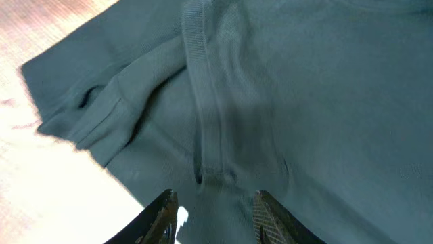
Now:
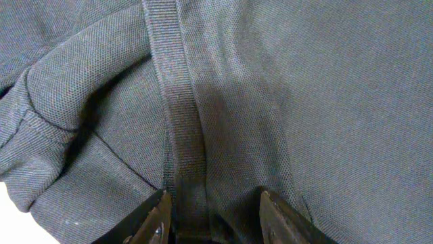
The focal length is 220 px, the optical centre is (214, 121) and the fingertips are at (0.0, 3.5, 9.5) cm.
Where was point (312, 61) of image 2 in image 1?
[293, 69]
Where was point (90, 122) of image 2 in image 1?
[146, 109]
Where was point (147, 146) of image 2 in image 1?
[184, 126]
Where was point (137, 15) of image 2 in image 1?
[179, 43]
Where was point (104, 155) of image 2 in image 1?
[156, 131]
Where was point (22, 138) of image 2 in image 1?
[116, 114]
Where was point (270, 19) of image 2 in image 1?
[263, 42]
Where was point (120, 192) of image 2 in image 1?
[166, 155]
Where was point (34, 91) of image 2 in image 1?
[123, 87]
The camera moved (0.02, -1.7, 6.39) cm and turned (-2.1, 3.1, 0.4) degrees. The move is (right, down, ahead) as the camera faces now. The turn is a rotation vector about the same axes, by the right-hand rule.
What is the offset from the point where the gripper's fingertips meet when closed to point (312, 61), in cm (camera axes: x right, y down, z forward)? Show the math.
Match in image 1: (293, 69)
Lens distortion: small
Without the rotation = (293, 69) rotated by (2.1, -3.1, -0.4) degrees = (280, 61)
Shift in x = 280 − 312 = -32 px
Pixels from centre = 280 − 214 = 66 px
Depth = (focal length × move right − pixels from centre × move ahead) / shift = (220 × 0.02 − 66 × 6.39) / (-32) = (4.4 − 421.74) / (-32) = -417.34 / (-32) = 13.0 cm
Right of the camera = (x − centre x) × depth / focal length = (312 − 214) × 13.0 / 220 = 5.8 cm
Down from the camera = (y − centre y) × depth / focal length = (61 − 121) × 13.0 / 220 = -3.5 cm
From the fingertips = (right, down, depth) − fingertips = (5.8, -3.5, 13.0) − (0.0, 3.5, 9.5) = (5.8, -7.0, 3.5) cm
Between the fingers? no
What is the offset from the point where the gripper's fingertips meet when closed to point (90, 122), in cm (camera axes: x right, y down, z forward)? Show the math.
Match in image 1: (146, 109)
Lens distortion: small
Without the rotation = (146, 109) rotated by (2.1, -3.1, -0.4) degrees = (132, 101)
Shift in x = 132 − 90 = 42 px
Pixels from centre = 132 − 214 = -82 px
Depth = (focal length × move right − pixels from centre × move ahead) / shift = (220 × 0.02 − (-82) × 6.39) / 42 = (4.4 − (-523.98)) / 42 = 528.38 / 42 = 12.6 cm
Right of the camera = (x − centre x) × depth / focal length = (90 − 214) × 12.6 / 220 = -7.1 cm
Down from the camera = (y − centre y) × depth / focal length = (122 − 121) × 12.6 / 220 = 0.1 cm
From the fingertips = (right, down, depth) − fingertips = (-7.1, 0.1, 12.6) − (0.0, 3.5, 9.5) = (-7.1, -3.4, 3.1) cm
Between the fingers? no
